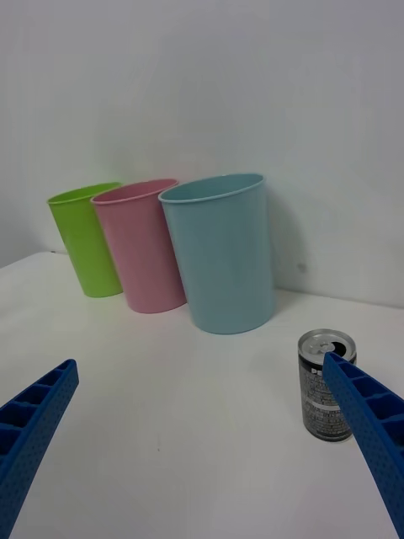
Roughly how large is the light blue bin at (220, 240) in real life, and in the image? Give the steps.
Physical size ≈ 26.1 cm
Edge pixels: (210, 178), (229, 333)
Apparent size = √((229 − 210)² + (333 − 178)²) = 156 px
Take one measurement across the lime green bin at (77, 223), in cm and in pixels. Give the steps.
Physical size ≈ 25.7 cm
Edge pixels: (84, 187), (84, 293)
Apparent size = 293 − 187 = 106 px
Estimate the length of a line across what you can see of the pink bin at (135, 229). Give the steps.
Physical size ≈ 26.8 cm
Edge pixels: (133, 183), (156, 312)
Apparent size = √((156 − 133)² + (312 − 183)²) = 131 px
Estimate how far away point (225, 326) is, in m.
0.518
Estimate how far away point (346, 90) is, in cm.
43.0
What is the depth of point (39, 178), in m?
0.968
